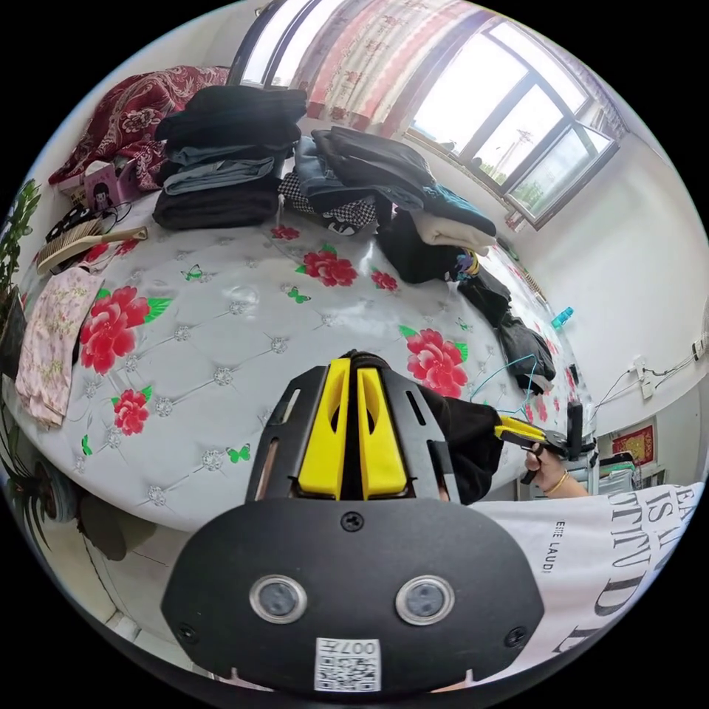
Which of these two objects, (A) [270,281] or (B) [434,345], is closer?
(A) [270,281]

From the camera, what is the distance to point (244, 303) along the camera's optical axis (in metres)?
0.385

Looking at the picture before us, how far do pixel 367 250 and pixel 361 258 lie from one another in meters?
0.060

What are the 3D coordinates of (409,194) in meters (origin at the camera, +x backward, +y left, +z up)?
(-0.446, -0.144, 0.447)

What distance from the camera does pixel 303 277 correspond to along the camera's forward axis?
0.473 m

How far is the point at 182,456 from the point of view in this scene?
231 mm

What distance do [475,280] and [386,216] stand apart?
430 millimetres

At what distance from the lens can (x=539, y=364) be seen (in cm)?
60.9

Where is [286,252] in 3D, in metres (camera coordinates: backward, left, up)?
(-0.490, 0.183, 0.284)

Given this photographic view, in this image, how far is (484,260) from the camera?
1140 mm

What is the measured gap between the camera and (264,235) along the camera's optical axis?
487 mm

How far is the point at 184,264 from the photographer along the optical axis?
1.172 feet

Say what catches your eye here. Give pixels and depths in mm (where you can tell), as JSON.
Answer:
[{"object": "pink cloth", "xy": [52, 332]}, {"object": "flowered bed", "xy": [221, 325], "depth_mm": 346}]

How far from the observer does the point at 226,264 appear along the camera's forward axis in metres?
0.404

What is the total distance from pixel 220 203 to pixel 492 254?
177.1 cm

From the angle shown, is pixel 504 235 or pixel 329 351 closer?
pixel 329 351

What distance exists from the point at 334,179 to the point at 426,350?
0.483m

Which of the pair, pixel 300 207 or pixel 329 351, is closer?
pixel 329 351
